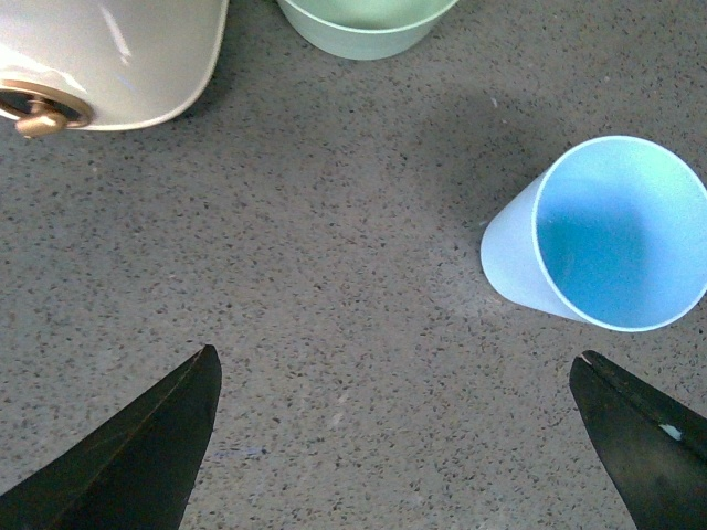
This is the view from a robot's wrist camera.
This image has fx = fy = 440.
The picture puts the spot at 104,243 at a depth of 22.9 cm.
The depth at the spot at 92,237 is 22.9 cm.
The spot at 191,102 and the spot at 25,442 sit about 18.8 cm from each other.
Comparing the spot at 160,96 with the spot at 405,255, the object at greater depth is the spot at 405,255.
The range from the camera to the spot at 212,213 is 23.6 cm.
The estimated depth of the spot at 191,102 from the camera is 22.2 cm.
